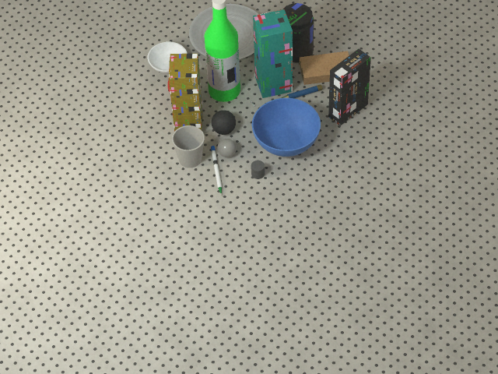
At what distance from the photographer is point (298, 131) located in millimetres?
3148

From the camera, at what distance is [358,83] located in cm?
309.9

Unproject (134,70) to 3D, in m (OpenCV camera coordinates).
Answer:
(-0.275, -0.279, 3.281)

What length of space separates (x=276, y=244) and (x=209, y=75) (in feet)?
1.491

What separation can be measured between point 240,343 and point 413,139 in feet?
2.163

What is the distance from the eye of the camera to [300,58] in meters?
3.256

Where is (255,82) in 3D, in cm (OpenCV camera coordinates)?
(1.6, -24.8, 324.9)

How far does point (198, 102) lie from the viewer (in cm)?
306.6

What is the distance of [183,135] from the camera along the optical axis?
309.0 cm

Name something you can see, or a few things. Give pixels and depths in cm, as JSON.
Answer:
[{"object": "ball", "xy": [226, 147], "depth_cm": 308.3}, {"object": "cup", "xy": [188, 145], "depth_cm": 311.4}]

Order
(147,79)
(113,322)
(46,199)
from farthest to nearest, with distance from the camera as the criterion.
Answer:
(147,79), (46,199), (113,322)

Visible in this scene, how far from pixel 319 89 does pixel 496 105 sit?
16.32 inches

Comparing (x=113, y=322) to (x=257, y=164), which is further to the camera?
(x=257, y=164)

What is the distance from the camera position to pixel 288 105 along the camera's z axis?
314.7cm

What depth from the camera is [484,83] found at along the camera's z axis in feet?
10.588

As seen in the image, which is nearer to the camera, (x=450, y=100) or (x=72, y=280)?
(x=72, y=280)

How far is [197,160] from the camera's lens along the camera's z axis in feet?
10.116

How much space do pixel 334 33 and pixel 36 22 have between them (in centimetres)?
73.8
